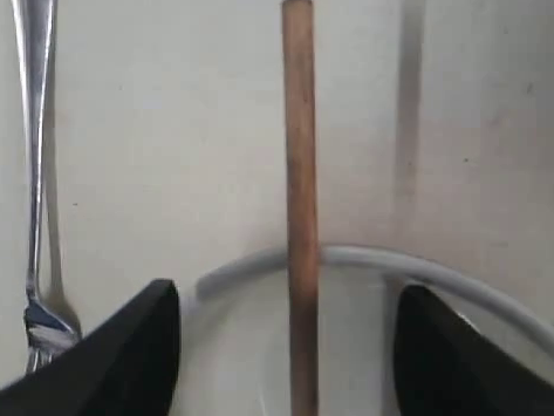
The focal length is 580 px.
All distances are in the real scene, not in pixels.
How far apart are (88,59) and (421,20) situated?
10.9 centimetres

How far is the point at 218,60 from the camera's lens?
176 mm

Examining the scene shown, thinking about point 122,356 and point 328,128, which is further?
point 328,128

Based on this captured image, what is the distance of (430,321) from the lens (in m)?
0.10

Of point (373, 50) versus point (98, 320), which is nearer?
point (373, 50)

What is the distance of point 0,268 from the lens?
23.4 centimetres

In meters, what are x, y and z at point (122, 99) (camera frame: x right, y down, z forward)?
(-0.052, -0.036, 0.192)

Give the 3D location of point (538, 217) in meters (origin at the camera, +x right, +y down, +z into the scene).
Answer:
(0.070, 0.002, 0.158)

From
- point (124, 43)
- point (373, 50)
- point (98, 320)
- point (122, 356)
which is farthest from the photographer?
point (98, 320)

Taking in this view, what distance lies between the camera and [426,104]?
159mm

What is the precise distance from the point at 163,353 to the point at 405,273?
89mm

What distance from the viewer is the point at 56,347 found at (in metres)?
0.23

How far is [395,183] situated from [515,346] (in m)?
0.06

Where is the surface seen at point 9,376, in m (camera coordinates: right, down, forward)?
(-0.113, 0.071, 0.251)

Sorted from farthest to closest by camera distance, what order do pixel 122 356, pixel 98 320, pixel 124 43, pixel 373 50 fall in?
pixel 98 320
pixel 124 43
pixel 373 50
pixel 122 356

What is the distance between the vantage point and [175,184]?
194 millimetres

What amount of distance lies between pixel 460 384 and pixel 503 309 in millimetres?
91

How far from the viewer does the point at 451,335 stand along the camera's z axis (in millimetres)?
95

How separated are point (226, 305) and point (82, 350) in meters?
0.11

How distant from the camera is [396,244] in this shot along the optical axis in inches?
6.84

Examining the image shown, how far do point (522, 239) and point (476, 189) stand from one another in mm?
19

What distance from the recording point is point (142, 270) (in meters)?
0.21

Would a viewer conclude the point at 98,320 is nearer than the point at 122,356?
No
